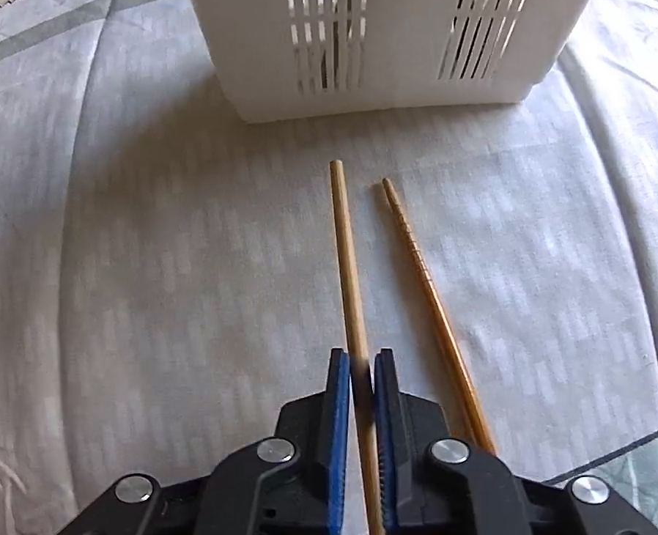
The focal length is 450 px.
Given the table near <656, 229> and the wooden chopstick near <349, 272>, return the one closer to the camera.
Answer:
The wooden chopstick
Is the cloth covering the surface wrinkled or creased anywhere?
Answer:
Yes, it has creases.
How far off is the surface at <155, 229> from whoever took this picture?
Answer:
170 mm
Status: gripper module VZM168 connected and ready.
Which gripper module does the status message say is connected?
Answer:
VZM168
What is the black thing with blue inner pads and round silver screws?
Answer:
A robot gripper
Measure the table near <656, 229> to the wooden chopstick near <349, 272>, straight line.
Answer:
143 mm
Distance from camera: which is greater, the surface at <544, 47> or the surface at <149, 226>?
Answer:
The surface at <149, 226>
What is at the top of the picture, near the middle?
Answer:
A white slotted plastic container
